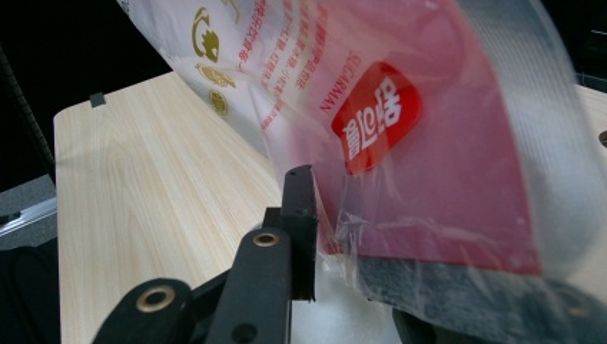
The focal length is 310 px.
what is distance of the point at (216, 123) to the camera
Reply in plain English.
The depth is 41.7 cm.
Say whether the point at (49, 300) is located less than 66 cm from the camera that shot this. (yes/no)
yes
From the camera's point of view, how much farther is the point at (151, 211) than the point at (520, 129)? Reply in plain English.
Around 26.1 cm deeper.
Judging from the image, how far is the point at (49, 300) from the point at (311, 278)? Reply in plain English.
Looks like 38.9 cm.
Work out how far the point at (361, 164) is from the camera's viewpoint. Reply in plain English.
Approximately 8.7 cm.
